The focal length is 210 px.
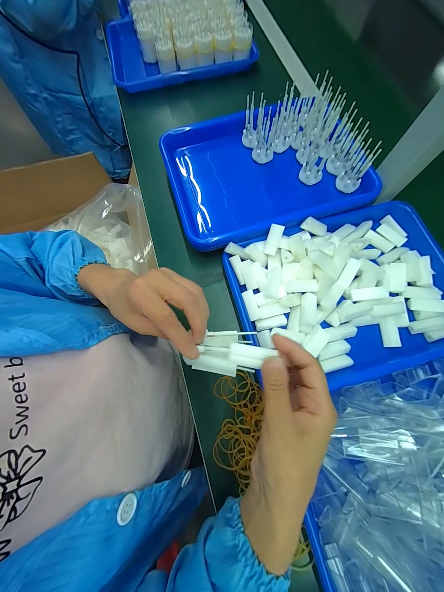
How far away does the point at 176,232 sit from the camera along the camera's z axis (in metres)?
0.823

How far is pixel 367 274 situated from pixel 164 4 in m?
0.739

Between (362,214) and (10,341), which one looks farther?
(362,214)

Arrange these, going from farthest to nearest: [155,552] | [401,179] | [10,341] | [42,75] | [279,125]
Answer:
[42,75], [279,125], [401,179], [155,552], [10,341]

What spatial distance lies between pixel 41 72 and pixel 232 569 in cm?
122.3

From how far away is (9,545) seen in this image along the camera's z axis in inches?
5.23

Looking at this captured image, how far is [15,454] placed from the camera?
0.149 meters

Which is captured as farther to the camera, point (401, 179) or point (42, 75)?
point (42, 75)

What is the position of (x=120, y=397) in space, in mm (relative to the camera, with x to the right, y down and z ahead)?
(-108, 107, 224)

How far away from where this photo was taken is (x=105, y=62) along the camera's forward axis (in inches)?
27.83

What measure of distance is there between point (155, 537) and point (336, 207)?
0.524 m

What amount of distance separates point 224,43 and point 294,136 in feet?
0.941

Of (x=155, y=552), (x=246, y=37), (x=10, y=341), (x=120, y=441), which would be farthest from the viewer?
(x=246, y=37)

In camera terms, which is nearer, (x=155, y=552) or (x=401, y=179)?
(x=155, y=552)

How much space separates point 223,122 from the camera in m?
0.393

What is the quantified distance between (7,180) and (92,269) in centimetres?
49.7

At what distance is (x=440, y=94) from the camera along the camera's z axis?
253 millimetres

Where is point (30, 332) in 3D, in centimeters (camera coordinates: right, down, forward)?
(-16.2, 3.1, 17.9)

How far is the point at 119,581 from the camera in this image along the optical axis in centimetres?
20.8

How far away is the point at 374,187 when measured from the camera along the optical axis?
0.343m

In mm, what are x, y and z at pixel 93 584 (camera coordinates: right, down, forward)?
(-96, 215, 158)

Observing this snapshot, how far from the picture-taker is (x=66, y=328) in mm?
214

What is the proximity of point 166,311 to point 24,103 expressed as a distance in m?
1.115
